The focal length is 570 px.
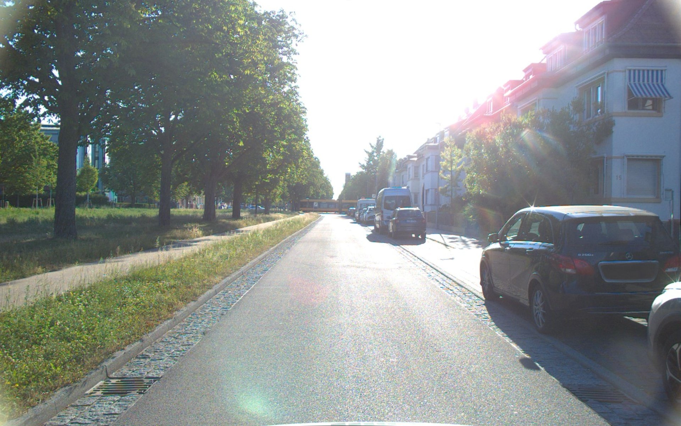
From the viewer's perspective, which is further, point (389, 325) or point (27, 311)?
point (389, 325)

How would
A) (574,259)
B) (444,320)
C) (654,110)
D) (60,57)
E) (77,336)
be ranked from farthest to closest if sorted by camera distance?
(654,110) > (60,57) > (444,320) > (574,259) > (77,336)

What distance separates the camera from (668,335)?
4.67 meters

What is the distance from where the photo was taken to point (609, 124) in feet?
69.7

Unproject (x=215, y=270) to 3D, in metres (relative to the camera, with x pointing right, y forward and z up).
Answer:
(-2.78, 12.15, -1.23)

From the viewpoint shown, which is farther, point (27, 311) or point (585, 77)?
point (585, 77)

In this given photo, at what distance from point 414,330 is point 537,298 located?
1834 mm

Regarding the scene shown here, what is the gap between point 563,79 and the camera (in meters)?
24.9

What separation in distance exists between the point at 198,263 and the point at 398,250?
398 inches

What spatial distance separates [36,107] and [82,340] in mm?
14745

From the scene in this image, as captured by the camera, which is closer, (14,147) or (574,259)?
(574,259)

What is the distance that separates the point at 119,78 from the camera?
18.8 metres

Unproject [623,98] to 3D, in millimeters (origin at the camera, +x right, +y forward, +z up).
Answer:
(10220, 21115, 3887)

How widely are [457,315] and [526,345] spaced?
1814 millimetres

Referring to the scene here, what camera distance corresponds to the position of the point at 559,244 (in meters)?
7.00

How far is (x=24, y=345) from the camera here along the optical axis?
17.9 ft

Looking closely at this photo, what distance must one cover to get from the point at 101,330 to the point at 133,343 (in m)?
0.36

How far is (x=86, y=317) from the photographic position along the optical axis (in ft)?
22.4

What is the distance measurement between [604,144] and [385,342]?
18.3 metres

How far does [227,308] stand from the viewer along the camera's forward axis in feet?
28.6

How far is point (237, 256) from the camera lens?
1584 centimetres

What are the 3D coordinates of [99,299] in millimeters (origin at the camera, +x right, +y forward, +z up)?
(-3399, 7907, -1177)

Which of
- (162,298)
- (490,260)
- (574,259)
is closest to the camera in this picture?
(574,259)
